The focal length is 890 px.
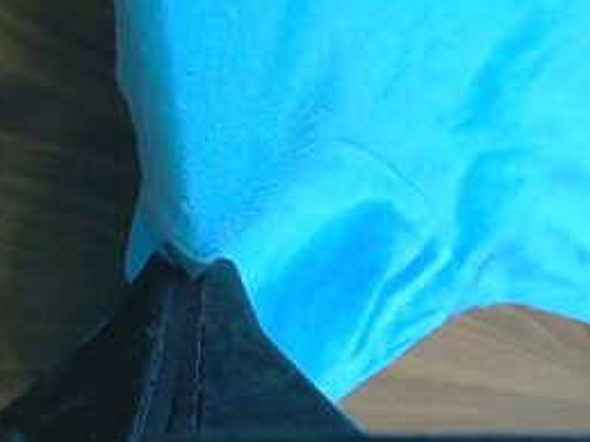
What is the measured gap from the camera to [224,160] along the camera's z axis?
0.19 metres

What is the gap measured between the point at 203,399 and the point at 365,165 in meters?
0.15

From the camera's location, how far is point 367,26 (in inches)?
8.23

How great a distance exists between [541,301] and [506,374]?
0.05 metres

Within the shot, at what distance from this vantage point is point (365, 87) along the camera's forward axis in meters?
0.22

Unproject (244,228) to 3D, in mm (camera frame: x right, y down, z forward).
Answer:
(-12, 2, 211)

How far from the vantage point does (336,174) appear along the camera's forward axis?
227 millimetres

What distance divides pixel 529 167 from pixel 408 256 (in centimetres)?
5.3

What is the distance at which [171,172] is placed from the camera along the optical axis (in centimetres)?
15.3

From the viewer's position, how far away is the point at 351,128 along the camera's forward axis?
22.3 centimetres

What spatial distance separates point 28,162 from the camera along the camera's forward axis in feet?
0.59

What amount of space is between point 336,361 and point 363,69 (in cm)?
8.5

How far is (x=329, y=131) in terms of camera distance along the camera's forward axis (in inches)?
8.57

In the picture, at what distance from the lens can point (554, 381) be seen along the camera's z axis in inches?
16.36

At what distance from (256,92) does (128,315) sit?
0.302ft

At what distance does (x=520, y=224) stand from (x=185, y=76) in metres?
0.15

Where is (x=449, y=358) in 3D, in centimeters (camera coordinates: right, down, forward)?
(5.7, 5.1, 34.2)

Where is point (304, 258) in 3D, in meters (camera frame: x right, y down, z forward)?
(0.002, 0.010, 0.236)
